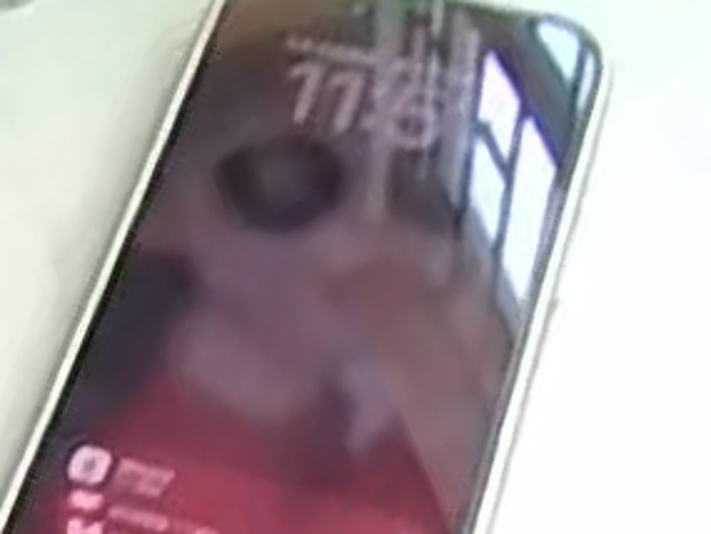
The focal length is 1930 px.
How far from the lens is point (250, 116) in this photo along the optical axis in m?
0.369

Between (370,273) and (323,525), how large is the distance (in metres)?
0.050

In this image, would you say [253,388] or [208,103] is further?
[208,103]

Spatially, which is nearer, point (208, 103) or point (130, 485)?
point (130, 485)

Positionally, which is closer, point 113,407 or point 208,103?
point 113,407

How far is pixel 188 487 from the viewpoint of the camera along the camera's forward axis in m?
0.326

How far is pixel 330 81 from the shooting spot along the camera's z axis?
14.76 inches

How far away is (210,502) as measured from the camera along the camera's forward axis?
0.325m

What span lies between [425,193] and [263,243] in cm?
3.2

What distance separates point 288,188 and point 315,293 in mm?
25

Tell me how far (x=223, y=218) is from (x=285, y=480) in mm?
56

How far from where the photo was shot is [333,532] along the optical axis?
0.322 m

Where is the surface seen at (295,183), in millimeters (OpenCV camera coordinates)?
(-11, -16, 362)

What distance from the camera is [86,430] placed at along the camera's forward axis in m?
0.330

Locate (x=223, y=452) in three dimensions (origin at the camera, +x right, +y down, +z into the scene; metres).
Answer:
(-0.023, 0.032, 0.330)

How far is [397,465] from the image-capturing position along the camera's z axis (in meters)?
0.328

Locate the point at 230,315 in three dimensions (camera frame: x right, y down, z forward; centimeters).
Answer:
(-2.2, 0.9, 34.6)

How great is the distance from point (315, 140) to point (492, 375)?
62 mm

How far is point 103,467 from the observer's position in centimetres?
32.5

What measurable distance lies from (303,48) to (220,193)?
0.119 ft

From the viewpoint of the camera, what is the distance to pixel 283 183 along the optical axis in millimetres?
362
